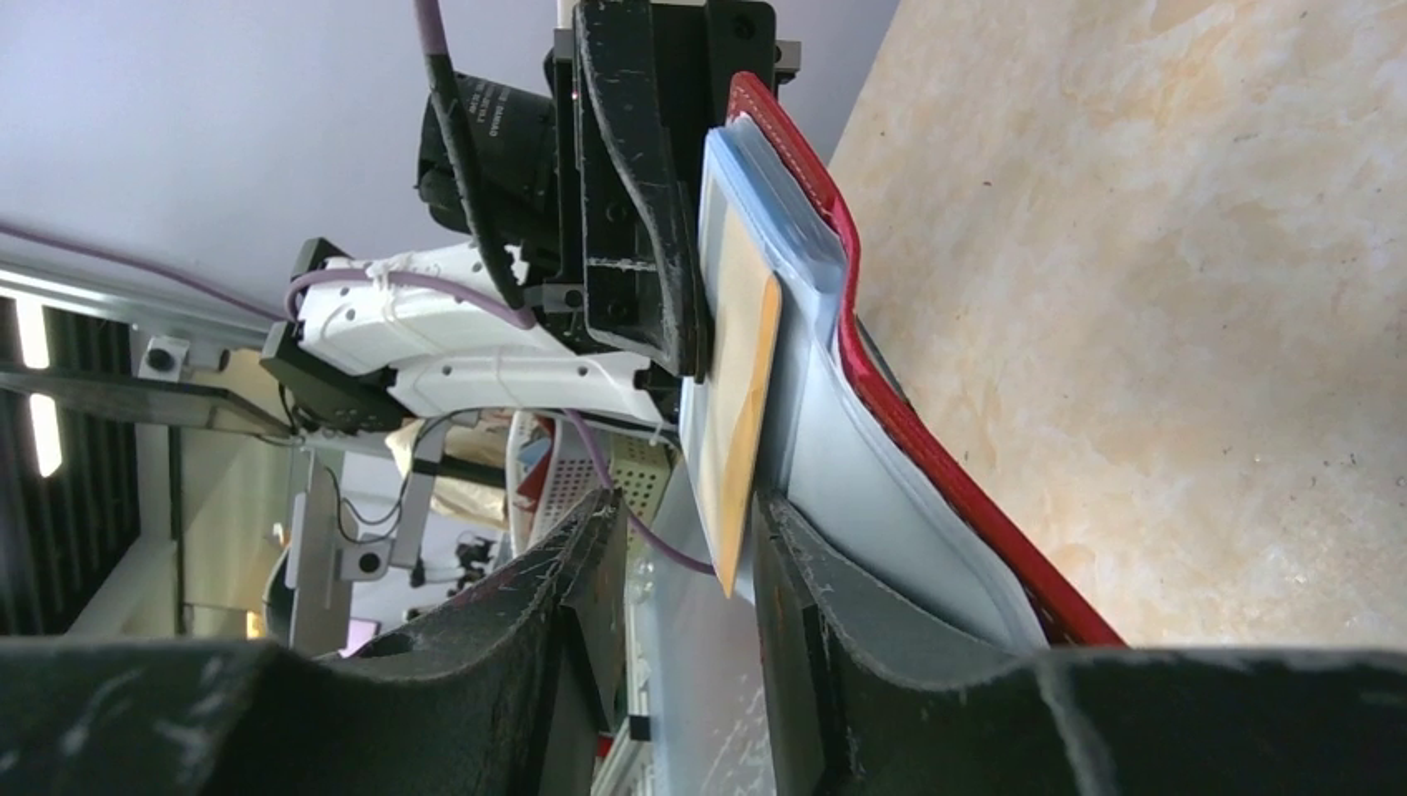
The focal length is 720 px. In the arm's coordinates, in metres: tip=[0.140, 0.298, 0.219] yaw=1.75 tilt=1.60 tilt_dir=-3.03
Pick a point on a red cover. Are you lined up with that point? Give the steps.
Red cover: at (1077, 626)
Going straight down, the gripper lands at: (729, 512)
Offset right in the picture ≈ 0.053 m
Offset up in the picture ≈ -0.047 m
Picture right, in the arm's axes = (cos(yaw), sin(yaw)) = (cos(1.75), sin(1.75)) = (-0.178, 0.984)
Picture up, in the arm's axes = (-sin(yaw), cos(yaw)) = (-0.984, -0.178)
Move = offset right × picture right + offset up × picture up = 0.053 × (-0.178, 0.984) + (-0.047) × (-0.984, -0.178) = (0.037, 0.061) m
Goal = tip + move = (0.140, 0.298) + (0.037, 0.061) = (0.177, 0.359) m
Length of the move = √(0.037² + 0.061²) = 0.071 m
Lined up (within 0.02 m)? 0.071 ≥ 0.02, so no
